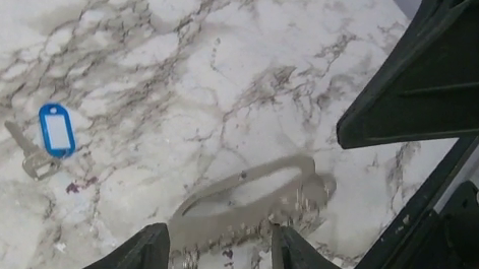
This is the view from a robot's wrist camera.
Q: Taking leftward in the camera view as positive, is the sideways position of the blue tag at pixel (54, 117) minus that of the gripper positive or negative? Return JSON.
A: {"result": "positive"}
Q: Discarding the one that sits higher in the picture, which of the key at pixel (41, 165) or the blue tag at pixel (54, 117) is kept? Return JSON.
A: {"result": "the key"}
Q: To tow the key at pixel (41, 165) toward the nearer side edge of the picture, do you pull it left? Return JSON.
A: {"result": "yes"}
